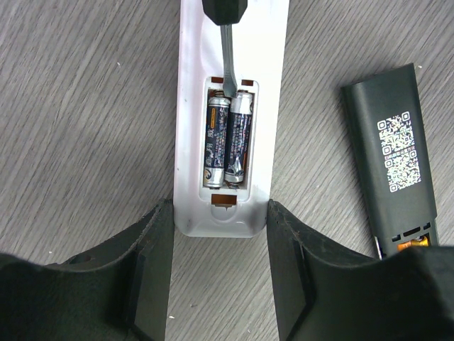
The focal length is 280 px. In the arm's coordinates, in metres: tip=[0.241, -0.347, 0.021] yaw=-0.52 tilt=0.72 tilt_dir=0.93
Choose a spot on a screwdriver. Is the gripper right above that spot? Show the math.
Screwdriver: at (225, 13)
Where the gripper would land: (220, 202)
Error right in the image: about -0.004 m
Error up in the image: about 0.075 m
Image right, in the arm's axes = (cos(yaw), sin(yaw)) = (cos(-0.52), sin(-0.52)) = (0.868, -0.497)
Image up, in the arm's axes = (-sin(yaw), cos(yaw)) = (0.497, 0.868)
Move = error right * image right + error up * image up = -0.004 * (0.868, -0.497) + 0.075 * (0.497, 0.868) = (0.034, 0.067) m
Target = tip + move = (0.241, -0.347) + (0.034, 0.067) = (0.275, -0.280) m
Length of the move = sqrt(0.034^2 + 0.067^2) = 0.075 m
Lined up (within 0.02 m)? 0.075 >= 0.02, so no
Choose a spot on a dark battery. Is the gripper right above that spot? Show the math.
Dark battery: at (240, 116)
Where the gripper would land: (220, 202)
Error right in the image: about 0.007 m
Error up in the image: about 0.046 m
Image right, in the arm's axes = (cos(yaw), sin(yaw)) = (cos(-0.52), sin(-0.52)) = (0.868, -0.497)
Image up, in the arm's axes = (-sin(yaw), cos(yaw)) = (0.497, 0.868)
Move = error right * image right + error up * image up = 0.007 * (0.868, -0.497) + 0.046 * (0.497, 0.868) = (0.029, 0.036) m
Target = tip + move = (0.241, -0.347) + (0.029, 0.036) = (0.270, -0.311) m
Length of the move = sqrt(0.029^2 + 0.036^2) = 0.046 m
Lined up (within 0.02 m)? 0.046 >= 0.02, so no
